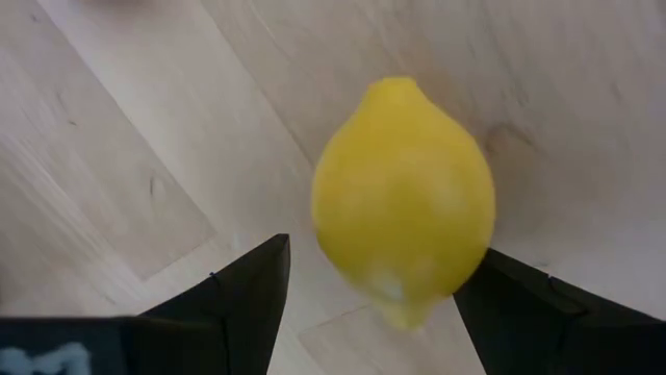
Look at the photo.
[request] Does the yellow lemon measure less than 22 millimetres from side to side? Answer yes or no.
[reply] No
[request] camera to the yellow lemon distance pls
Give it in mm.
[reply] ~71 millimetres
